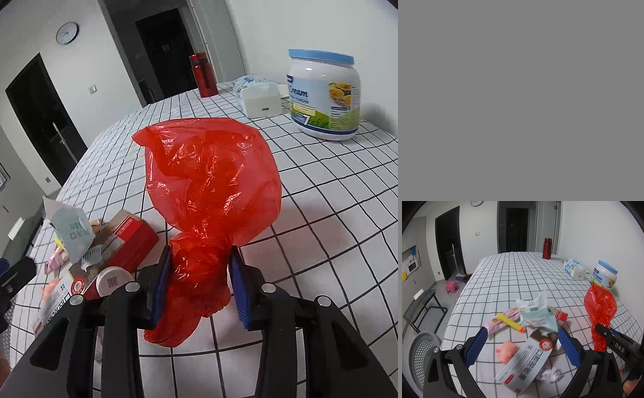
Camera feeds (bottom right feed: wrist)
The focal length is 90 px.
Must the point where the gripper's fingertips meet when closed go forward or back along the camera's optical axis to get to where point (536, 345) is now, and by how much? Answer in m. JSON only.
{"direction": "forward", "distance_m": 0.027}

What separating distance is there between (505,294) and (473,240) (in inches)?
83.47

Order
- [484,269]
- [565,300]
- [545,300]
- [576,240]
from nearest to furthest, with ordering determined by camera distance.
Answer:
[545,300] < [565,300] < [484,269] < [576,240]

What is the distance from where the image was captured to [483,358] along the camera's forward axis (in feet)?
0.53

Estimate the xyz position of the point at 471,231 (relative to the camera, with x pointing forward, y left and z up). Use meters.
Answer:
(1.369, 1.150, 1.575)

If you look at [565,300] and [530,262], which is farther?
[530,262]

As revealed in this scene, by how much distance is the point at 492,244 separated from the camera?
67.60 inches

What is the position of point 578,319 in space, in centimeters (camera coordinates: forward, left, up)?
(24.6, -16.8, -5.2)

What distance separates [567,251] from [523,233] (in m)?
2.78

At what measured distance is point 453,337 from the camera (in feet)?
0.59

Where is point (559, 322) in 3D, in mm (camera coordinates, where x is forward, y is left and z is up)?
(198, -82, -45)

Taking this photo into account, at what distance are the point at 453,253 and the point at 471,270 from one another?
124.1cm

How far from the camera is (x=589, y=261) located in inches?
22.30

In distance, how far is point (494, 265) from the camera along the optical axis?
1.797 ft

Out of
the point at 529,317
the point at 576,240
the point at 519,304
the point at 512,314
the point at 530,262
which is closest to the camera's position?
the point at 529,317

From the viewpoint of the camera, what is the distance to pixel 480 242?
5.316 feet

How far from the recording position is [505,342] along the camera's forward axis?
0.548ft

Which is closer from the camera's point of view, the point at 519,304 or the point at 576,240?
the point at 519,304

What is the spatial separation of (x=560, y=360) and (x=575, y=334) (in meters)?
0.08

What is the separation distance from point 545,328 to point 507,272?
368 mm

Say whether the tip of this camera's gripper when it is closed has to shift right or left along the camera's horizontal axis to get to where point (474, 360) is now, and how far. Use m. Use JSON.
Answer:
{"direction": "left", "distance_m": 0.046}

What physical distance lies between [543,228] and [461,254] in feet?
6.46

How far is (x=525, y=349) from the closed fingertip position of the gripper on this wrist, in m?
0.05

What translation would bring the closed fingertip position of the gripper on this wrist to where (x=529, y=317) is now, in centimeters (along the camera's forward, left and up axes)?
(5.0, -1.2, 0.6)

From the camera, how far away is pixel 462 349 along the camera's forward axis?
0.06 metres

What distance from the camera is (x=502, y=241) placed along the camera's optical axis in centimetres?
267.9

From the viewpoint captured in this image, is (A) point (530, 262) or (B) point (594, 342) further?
(A) point (530, 262)
